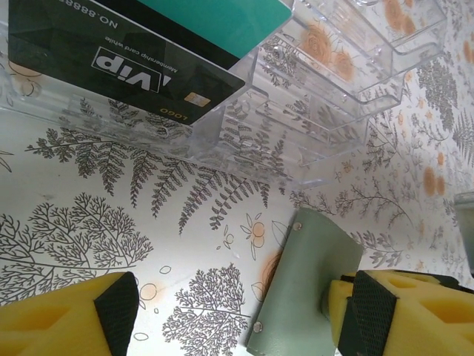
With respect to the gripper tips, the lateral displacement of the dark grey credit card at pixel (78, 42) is 0.063 metres to the left.
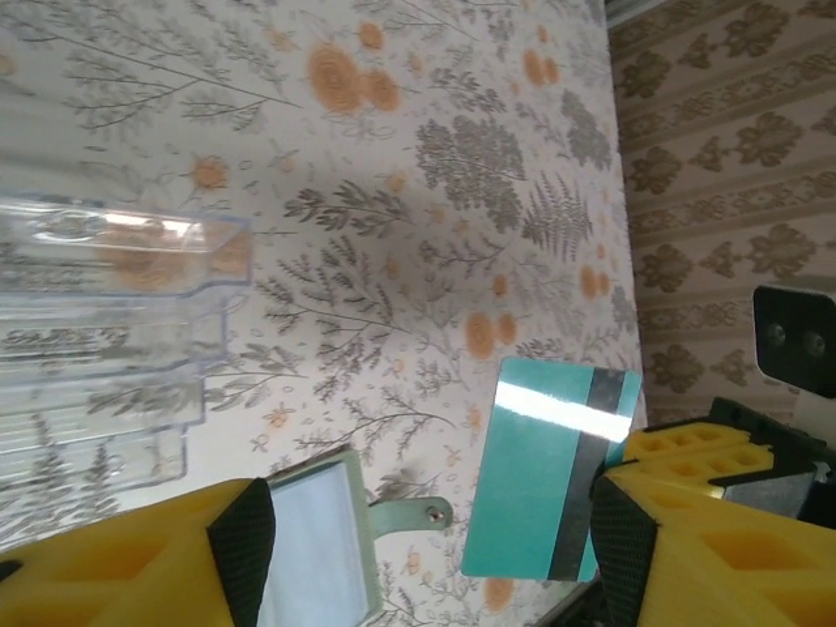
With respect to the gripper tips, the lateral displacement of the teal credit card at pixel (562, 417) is 0.048 metres to the right.
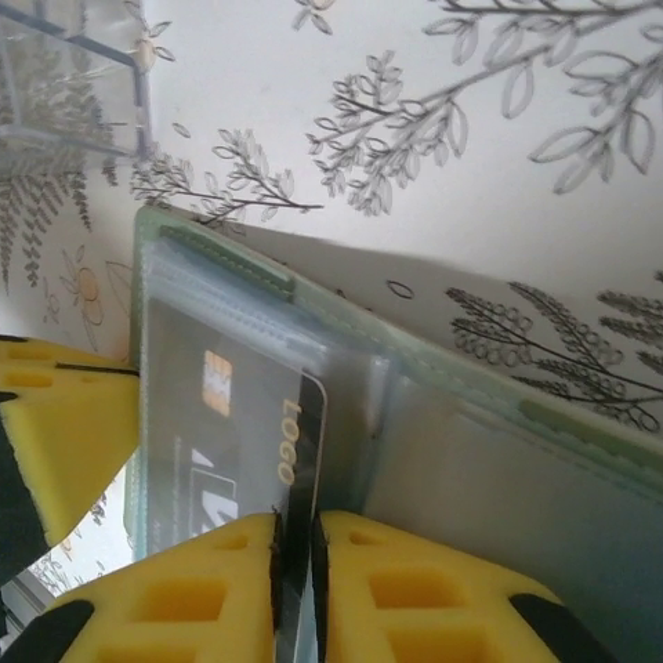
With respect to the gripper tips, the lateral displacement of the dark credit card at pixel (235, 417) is 0.012 metres to the left.
